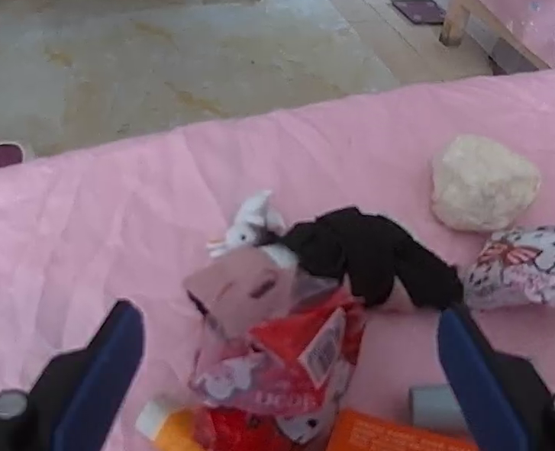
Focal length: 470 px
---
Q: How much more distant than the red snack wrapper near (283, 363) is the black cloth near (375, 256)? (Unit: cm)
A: 5.4 cm.
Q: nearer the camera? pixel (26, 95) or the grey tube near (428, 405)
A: The grey tube near (428, 405).
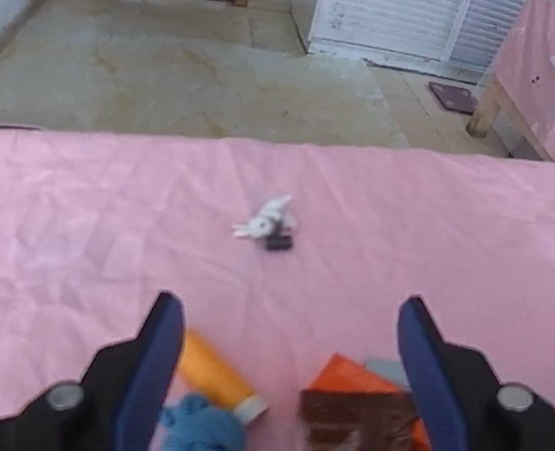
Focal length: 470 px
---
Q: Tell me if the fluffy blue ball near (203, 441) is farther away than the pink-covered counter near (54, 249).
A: No.
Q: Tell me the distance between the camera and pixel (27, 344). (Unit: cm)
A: 18.0 cm.
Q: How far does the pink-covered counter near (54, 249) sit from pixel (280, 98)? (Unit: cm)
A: 170.7 cm.
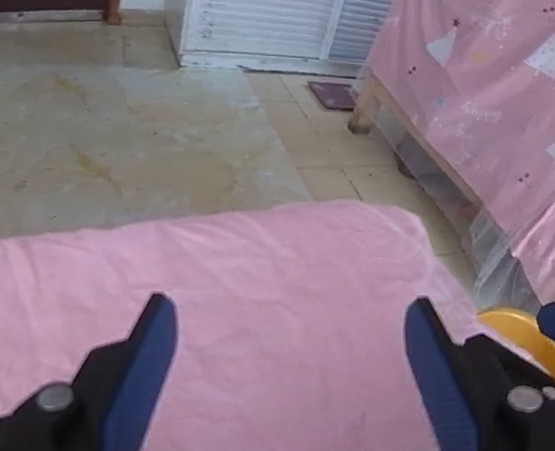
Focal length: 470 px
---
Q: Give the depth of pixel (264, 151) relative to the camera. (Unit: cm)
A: 176.9 cm.
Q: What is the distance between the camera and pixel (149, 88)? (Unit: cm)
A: 192.2 cm.
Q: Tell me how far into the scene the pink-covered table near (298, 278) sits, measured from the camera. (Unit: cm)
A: 30.2 cm.
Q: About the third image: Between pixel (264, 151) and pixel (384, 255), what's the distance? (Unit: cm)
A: 147.3 cm.
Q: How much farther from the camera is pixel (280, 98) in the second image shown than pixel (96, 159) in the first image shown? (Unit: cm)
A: 161.1 cm.
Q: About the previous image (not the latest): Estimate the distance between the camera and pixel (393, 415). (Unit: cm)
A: 14.9 cm.
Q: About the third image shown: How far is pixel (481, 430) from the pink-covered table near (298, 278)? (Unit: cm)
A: 23.2 cm.
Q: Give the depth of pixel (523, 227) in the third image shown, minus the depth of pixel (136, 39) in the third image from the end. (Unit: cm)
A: -55.2 cm.
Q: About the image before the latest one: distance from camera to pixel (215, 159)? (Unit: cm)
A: 29.3 cm.
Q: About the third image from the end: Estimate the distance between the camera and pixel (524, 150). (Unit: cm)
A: 25.3 cm.
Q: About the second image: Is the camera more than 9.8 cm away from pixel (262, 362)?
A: Yes.
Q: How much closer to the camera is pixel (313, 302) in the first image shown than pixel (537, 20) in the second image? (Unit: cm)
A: 137.5 cm.
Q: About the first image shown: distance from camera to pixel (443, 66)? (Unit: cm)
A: 171.8 cm.
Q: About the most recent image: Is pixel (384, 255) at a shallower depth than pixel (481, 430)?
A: No.
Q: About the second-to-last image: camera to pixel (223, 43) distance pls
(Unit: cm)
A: 212.5 cm.
